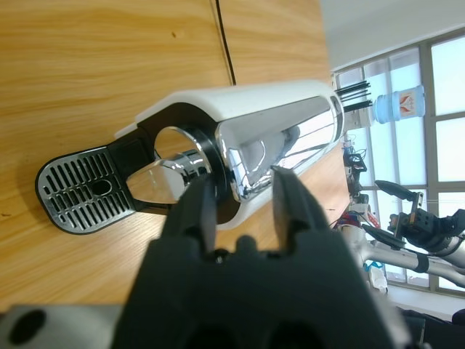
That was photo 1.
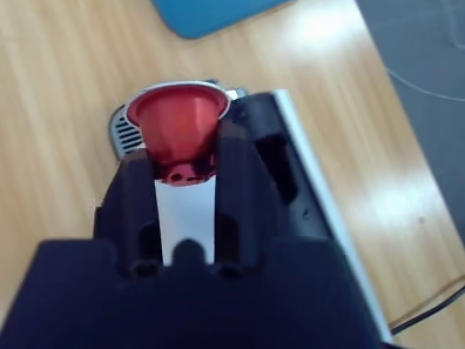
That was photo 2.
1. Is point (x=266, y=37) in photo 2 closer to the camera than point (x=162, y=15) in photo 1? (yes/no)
no
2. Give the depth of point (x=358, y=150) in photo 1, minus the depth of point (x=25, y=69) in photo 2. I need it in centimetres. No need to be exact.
222 centimetres
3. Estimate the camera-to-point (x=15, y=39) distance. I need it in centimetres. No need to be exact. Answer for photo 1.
approx. 20 centimetres
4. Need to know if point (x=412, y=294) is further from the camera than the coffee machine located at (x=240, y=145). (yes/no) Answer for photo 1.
yes
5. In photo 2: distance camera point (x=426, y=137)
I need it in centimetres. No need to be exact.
approx. 166 centimetres
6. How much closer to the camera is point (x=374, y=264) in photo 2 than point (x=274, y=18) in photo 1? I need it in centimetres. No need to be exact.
8 centimetres
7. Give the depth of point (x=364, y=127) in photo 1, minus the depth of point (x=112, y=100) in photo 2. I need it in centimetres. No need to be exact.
204 centimetres
